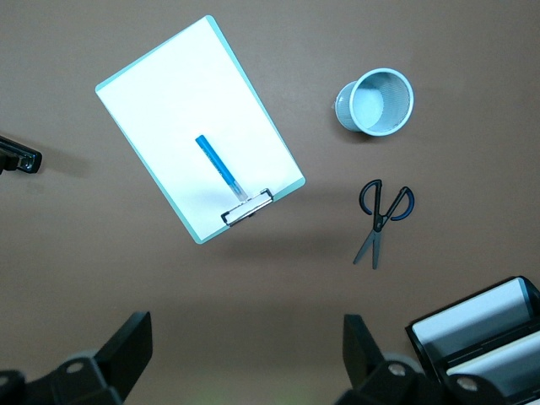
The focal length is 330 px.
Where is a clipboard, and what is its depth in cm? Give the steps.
Position in the image: (168, 94)
Edge pixels: (152, 51), (251, 216)
Span in the image = √((251 − 152)² + (216 − 51)²) = 192 px
Real span ≈ 30.9 cm
Depth = focal length × real span / span in the image = 330 × 30.9 / 192 = 53.1 cm
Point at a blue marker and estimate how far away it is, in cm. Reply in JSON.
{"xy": [215, 162], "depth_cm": 53.8}
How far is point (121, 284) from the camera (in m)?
0.59
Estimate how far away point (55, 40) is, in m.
0.51
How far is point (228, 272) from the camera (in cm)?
59.2
